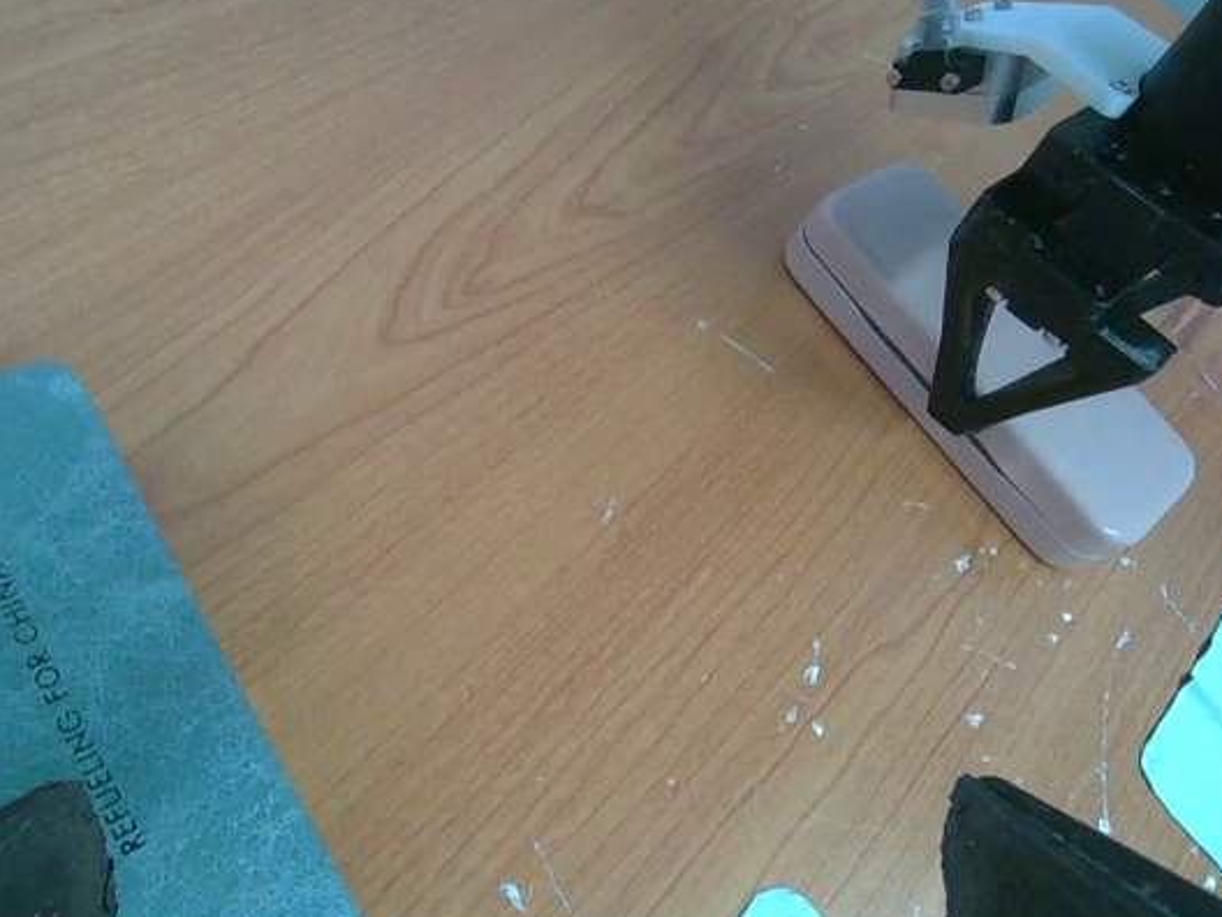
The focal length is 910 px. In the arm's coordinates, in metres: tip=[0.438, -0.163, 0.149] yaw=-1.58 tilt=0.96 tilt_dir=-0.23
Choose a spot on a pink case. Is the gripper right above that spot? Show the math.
Pink case: pixel (991, 364)
Going straight down, the gripper lands at: (372, 911)
Gap right in the picture: about 0.203 m
Gap up in the picture: about 0.177 m
Picture right, in the arm's axes = (cos(yaw), sin(yaw)) = (cos(-1.58), sin(-1.58)) = (-0.009, -1.000)
Picture up, in the arm's axes = (-sin(yaw), cos(yaw)) = (1.000, -0.009)
Move = gap right * picture right + gap up * picture up = 0.203 * (-0.009, -1.000) + 0.177 * (1.000, -0.009) = (0.175, -0.205) m
Target = tip + move = (0.438, -0.163) + (0.175, -0.205) = (0.613, -0.368) m
Length of the move = sqrt(0.175^2 + (-0.205)^2) = 0.270 m
Lined up (within 0.02 m)? 0.270 >= 0.02, so no
